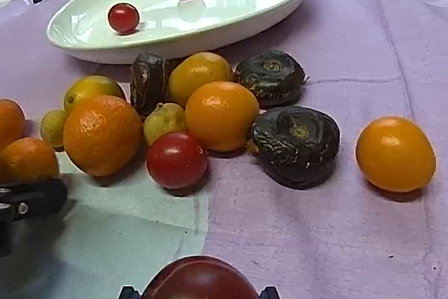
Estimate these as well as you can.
(1) If this image were shown on a transparent display and viewed from its back, is the small orange fruit at pixel column 102, row 133 to the left or right of the red tomato at pixel column 175, row 159?
Solution: right
(2) If the camera pans right, does the small orange fruit at pixel column 102, row 133 leave the frame earlier or later than whatever is at the centre right now?
Solution: earlier
